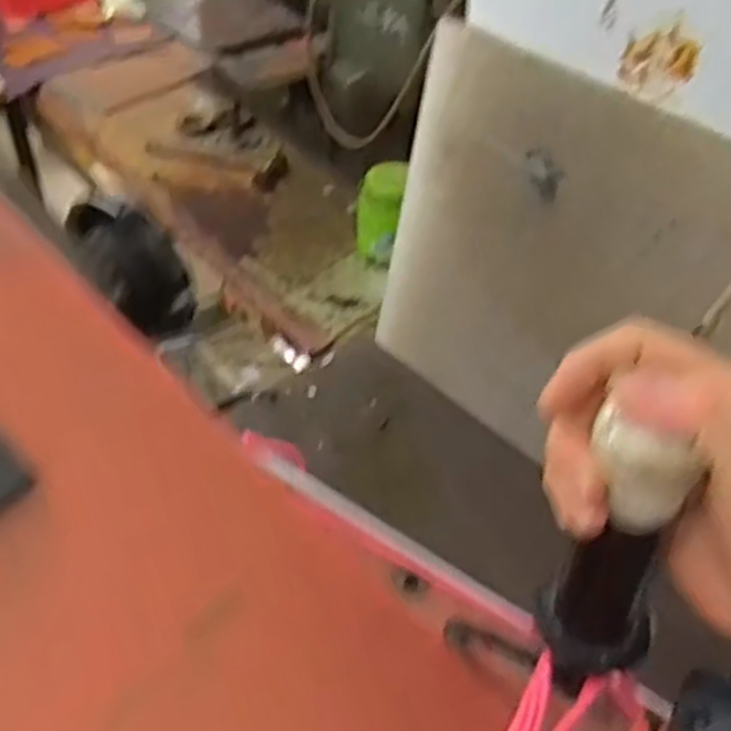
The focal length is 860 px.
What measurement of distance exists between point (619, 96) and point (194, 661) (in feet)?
1.866

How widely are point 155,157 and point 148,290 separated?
1020 mm

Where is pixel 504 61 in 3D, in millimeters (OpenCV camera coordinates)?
(124, -270, 759)

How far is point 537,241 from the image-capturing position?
79.0 centimetres

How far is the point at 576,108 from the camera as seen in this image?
0.717 metres

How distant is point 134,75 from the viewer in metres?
1.528

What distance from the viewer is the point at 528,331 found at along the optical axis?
0.827 meters

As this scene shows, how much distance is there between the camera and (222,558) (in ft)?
1.026

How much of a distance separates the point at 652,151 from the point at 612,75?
0.086m

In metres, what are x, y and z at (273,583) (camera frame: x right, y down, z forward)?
(-0.033, 0.079, 0.314)

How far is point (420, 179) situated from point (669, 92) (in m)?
0.273

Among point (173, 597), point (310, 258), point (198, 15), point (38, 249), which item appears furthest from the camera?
point (198, 15)

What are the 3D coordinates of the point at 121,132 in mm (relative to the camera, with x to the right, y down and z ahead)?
(-411, -393, 1449)

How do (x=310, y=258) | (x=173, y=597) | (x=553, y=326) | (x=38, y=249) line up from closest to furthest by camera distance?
(x=173, y=597) → (x=38, y=249) → (x=553, y=326) → (x=310, y=258)

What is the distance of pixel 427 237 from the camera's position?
0.889 metres

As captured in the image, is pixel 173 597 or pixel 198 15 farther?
pixel 198 15

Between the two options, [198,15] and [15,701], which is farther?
[198,15]

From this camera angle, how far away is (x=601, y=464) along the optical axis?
0.933 feet

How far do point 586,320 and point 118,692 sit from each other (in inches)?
23.15

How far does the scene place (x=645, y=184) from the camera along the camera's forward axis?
2.257 ft

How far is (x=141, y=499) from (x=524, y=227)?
0.564m

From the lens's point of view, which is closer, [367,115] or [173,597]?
[173,597]

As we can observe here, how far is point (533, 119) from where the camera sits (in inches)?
29.70
